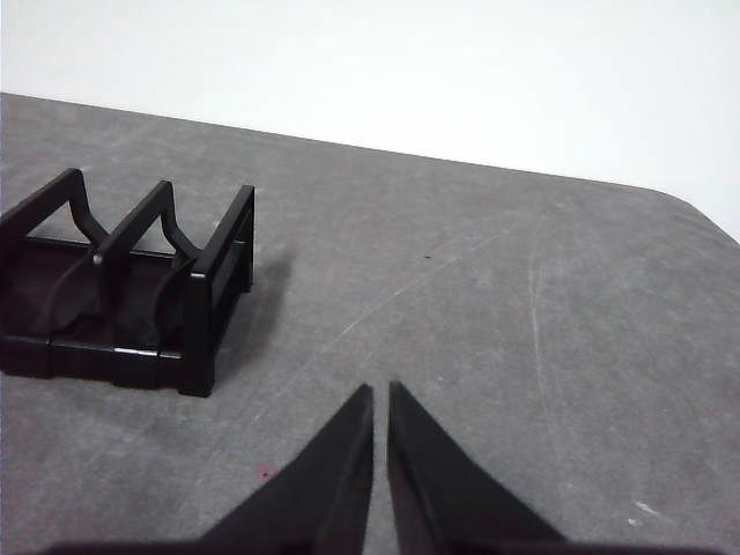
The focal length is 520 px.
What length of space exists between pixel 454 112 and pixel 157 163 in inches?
14.95

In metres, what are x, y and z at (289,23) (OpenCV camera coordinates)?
(-0.111, -0.312, 0.648)

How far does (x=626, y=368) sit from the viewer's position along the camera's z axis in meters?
0.371

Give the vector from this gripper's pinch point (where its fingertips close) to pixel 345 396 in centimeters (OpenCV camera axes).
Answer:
(-2.1, 4.1, 18.3)

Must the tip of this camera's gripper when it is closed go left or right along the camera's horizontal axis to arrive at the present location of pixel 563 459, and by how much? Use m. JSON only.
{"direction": "right", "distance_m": 0.101}

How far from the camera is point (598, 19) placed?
640mm

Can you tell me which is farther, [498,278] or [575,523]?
[498,278]

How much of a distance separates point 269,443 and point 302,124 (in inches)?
21.01

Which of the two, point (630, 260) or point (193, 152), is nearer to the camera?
point (630, 260)

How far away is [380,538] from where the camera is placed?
23.4 cm

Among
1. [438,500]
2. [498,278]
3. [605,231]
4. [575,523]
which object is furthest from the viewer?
[605,231]

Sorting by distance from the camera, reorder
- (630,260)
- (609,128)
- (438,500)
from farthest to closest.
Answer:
(609,128) > (630,260) > (438,500)

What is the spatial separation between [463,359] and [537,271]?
167 mm

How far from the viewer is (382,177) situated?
0.635 metres

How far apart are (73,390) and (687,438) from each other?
13.96 inches

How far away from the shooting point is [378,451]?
275 mm

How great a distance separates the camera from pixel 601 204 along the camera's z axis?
67.4 cm

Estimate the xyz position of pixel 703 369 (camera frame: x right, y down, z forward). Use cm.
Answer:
(23.8, 6.9, 38.5)

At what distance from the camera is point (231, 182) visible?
55.0 cm

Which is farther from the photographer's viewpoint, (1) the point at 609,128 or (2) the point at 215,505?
(1) the point at 609,128

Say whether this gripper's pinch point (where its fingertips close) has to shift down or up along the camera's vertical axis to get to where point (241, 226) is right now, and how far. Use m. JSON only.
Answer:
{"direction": "up", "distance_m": 0.061}

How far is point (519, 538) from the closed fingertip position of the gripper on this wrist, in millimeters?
60

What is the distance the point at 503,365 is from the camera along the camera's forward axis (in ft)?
1.159

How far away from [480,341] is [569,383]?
0.064m

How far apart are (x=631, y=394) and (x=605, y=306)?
0.362 feet

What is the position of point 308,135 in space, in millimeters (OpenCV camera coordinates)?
(-98, -193, 720)

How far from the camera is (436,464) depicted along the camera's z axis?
0.274ft
